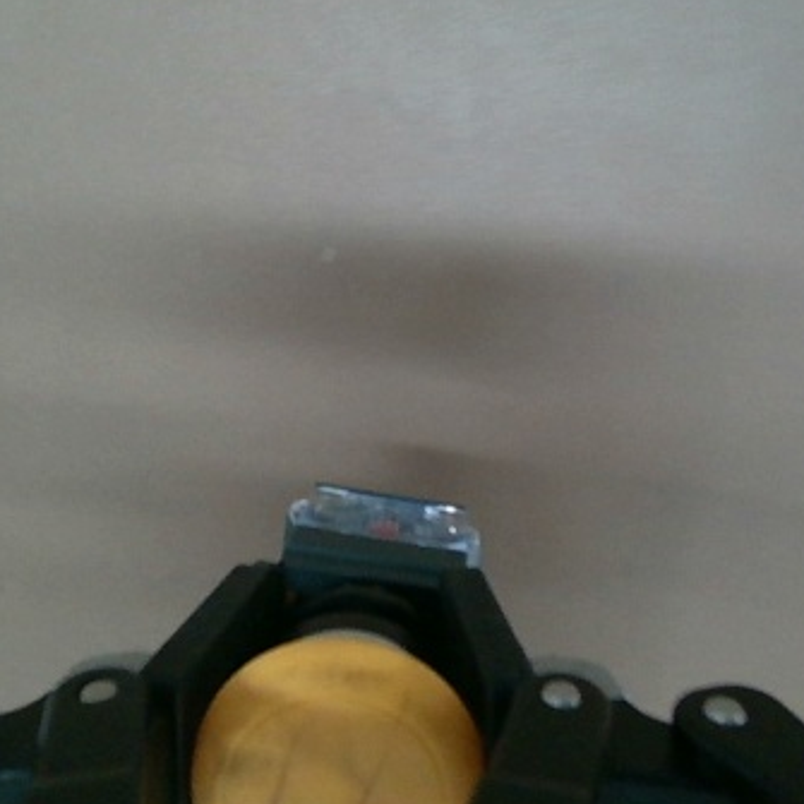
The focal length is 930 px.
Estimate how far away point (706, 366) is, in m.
0.255
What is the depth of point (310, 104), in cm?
25.2
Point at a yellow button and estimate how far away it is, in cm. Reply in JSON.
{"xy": [334, 747], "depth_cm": 11.5}
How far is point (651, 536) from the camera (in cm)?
26.0
